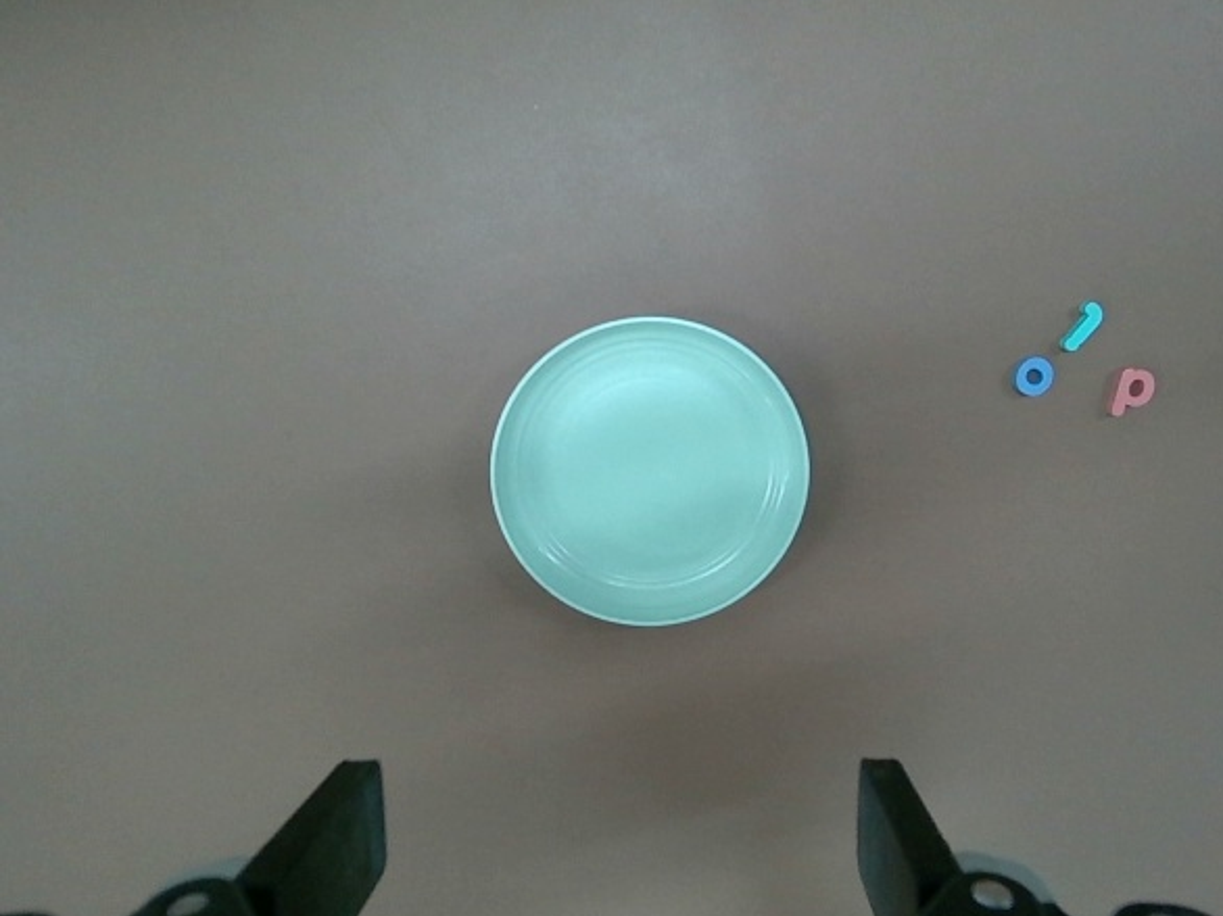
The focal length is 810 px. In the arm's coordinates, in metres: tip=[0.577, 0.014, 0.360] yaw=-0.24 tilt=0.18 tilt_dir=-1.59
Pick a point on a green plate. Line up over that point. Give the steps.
Green plate: pixel (652, 468)
Where the gripper would land: (633, 420)
Error right in the image ≈ 0.011 m
Error up in the image ≈ -0.031 m
Image right, in the arm's axes = (cos(yaw), sin(yaw)) = (cos(-0.24), sin(-0.24)) = (0.971, -0.238)
Image up, in the arm's axes = (-sin(yaw), cos(yaw)) = (0.238, 0.971)
Move = error right × image right + error up × image up = 0.011 × (0.971, -0.238) + (-0.031) × (0.238, 0.971) = (0.003, -0.033) m
Target = tip + move = (0.577, 0.014) + (0.003, -0.033) = (0.580, -0.019) m
Length of the move = √(0.003² + (-0.033)²) = 0.033 m
Lined up already (within 0.02 m)? 0.033 ≥ 0.02, so no
